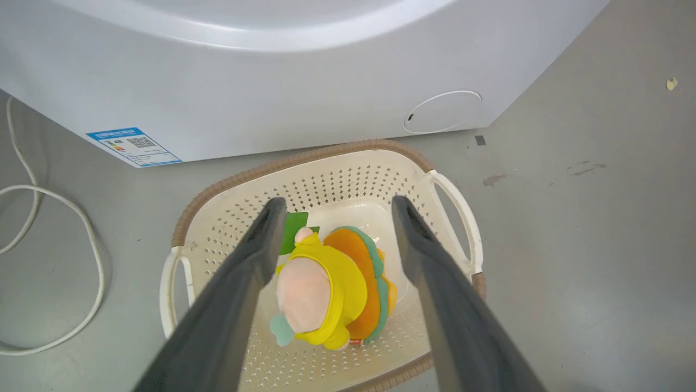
What's the camera's distance to the blue label at (133, 146) (inches)? Leave out the unit.

14.8

What's the camera's distance to the basket at (348, 174) (inches)? Leave out the unit.

14.3

What's the camera's distance to the round cover at (443, 111) (inches)? Leave out the unit.

15.5

What's the camera's distance to point (337, 273) (inches)? Leave out the unit.

11.2

What's the camera's distance to point (600, 222) (inches)? Leave out the unit.

17.3

What's the camera's distance to point (256, 359) (inches)? Leave out the unit.

12.2

